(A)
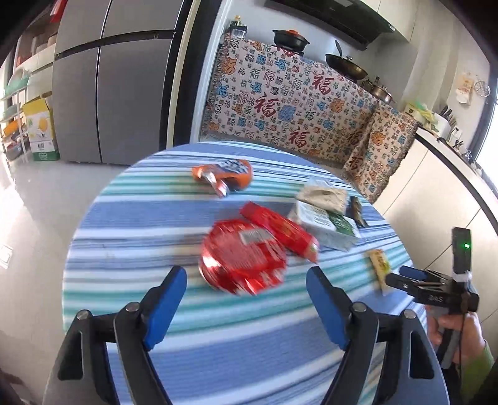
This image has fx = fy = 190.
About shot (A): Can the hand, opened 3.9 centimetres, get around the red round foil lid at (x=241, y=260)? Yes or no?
No.
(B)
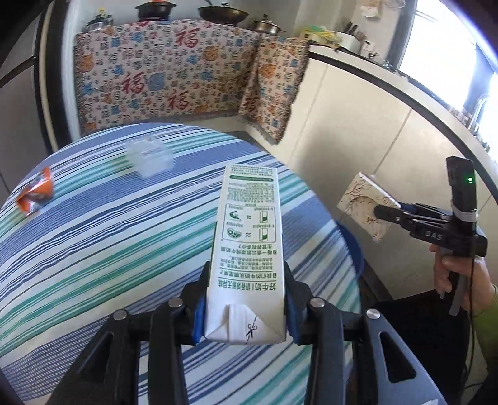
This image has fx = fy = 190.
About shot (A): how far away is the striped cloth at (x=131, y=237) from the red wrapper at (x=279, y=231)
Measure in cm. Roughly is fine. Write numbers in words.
Nineteen centimetres.
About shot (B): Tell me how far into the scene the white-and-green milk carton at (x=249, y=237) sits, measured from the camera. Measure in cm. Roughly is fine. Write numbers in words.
Eleven centimetres.
